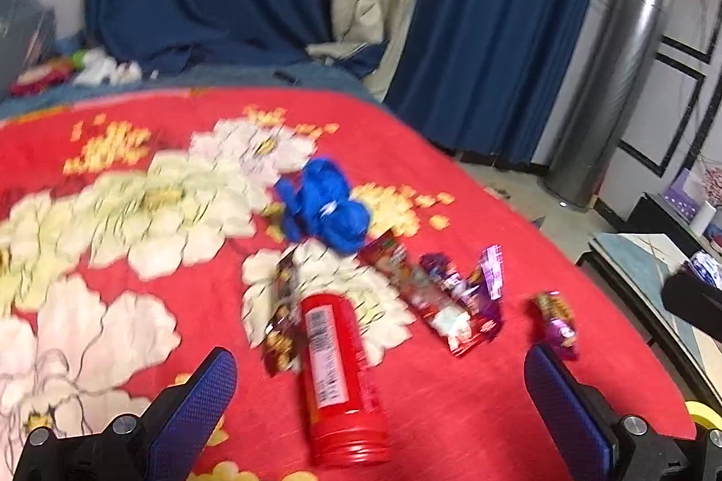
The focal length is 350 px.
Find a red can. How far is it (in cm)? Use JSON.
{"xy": [349, 432], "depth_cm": 13.4}
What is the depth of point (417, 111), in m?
1.822
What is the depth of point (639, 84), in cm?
161.1
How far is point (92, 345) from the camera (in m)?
0.137
